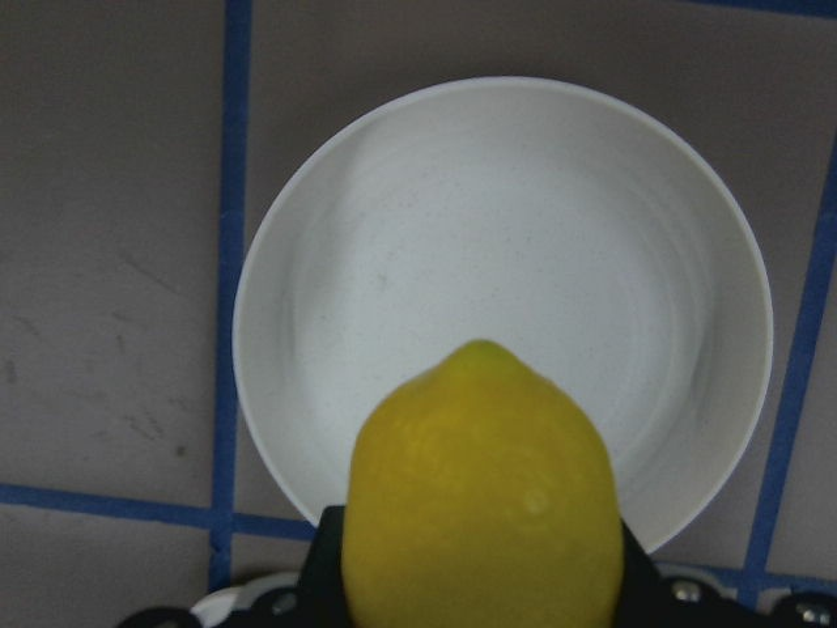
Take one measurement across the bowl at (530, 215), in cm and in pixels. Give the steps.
Physical size ≈ 19.2 cm
Edges: (239, 285), (772, 329)
Size in pixels = √((772 − 239)² + (329 − 285)²) = 535 px
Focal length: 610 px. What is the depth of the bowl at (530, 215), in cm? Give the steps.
Distance = focal length × physical size ÷ size in pixels = 610 × 19.2 ÷ 535 = 21.9 cm
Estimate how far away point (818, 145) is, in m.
0.229
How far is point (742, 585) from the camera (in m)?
0.267
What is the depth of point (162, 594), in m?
0.277
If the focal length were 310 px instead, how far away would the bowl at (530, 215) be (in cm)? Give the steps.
Distance = focal length × physical size ÷ size in pixels = 310 × 19.2 ÷ 535 = 11.1 cm
